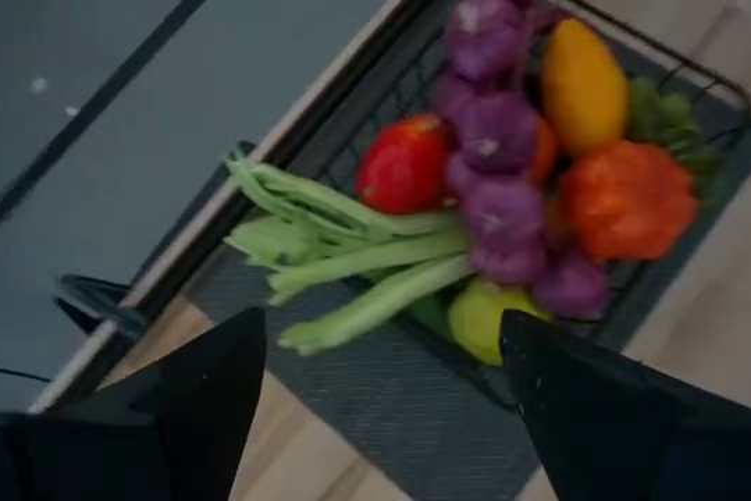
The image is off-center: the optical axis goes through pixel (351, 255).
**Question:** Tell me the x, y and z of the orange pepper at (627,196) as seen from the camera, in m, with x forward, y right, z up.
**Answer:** (0.263, 0.163, 0.034)

